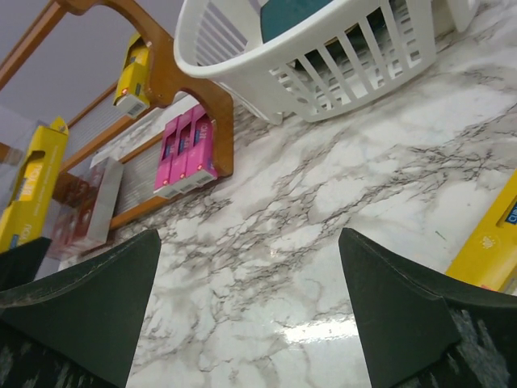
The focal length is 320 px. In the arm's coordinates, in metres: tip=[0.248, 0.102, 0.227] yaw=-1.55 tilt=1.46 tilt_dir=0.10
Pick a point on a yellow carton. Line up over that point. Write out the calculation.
Yellow carton: pixel (22, 221)
Spot straight below the gripper: (388, 314)
Gap right in the image: about -0.304 m
Gap up in the image: about 0.098 m
Image right, in the arm's axes = (cos(yaw), sin(yaw)) = (cos(-1.55), sin(-1.55)) = (0.021, -1.000)
Image up, in the arm's axes = (-sin(yaw), cos(yaw)) = (1.000, 0.021)
Move = gap right * image right + gap up * image up = -0.304 * (0.021, -1.000) + 0.098 * (1.000, 0.021) = (0.092, 0.306) m
Goal = tip + move = (0.248, 0.102) + (0.092, 0.306) = (0.340, 0.408) m
Length of the move = sqrt(0.092^2 + 0.306^2) = 0.320 m
Lined up before moving (within 0.02 m)? 0.320 >= 0.02, so no
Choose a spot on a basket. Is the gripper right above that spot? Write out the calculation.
Basket: pixel (271, 76)
Spot straight below the gripper: (388, 314)
Gap right in the image: about -0.037 m
Gap up in the image: about 0.239 m
Image right, in the arm's axes = (cos(yaw), sin(yaw)) = (cos(-1.55), sin(-1.55)) = (0.021, -1.000)
Image up, in the arm's axes = (-sin(yaw), cos(yaw)) = (1.000, 0.021)
Move = gap right * image right + gap up * image up = -0.037 * (0.021, -1.000) + 0.239 * (1.000, 0.021) = (0.238, 0.042) m
Goal = tip + move = (0.248, 0.102) + (0.238, 0.042) = (0.486, 0.144) m
Length of the move = sqrt(0.238^2 + 0.042^2) = 0.242 m
Lined up (within 0.02 m)? 0.242 >= 0.02, so no
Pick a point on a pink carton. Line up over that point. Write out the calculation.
Pink carton: pixel (164, 189)
Spot straight below the gripper: (388, 314)
Gap right in the image: about -0.293 m
Gap up in the image: about 0.224 m
Image right, in the arm's axes = (cos(yaw), sin(yaw)) = (cos(-1.55), sin(-1.55)) = (0.021, -1.000)
Image up, in the arm's axes = (-sin(yaw), cos(yaw)) = (1.000, 0.021)
Move = gap right * image right + gap up * image up = -0.293 * (0.021, -1.000) + 0.224 * (1.000, 0.021) = (0.218, 0.298) m
Goal = tip + move = (0.248, 0.102) + (0.218, 0.298) = (0.466, 0.400) m
Length of the move = sqrt(0.218^2 + 0.298^2) = 0.369 m
Lined up before moving (within 0.02 m)? 0.369 >= 0.02, so no
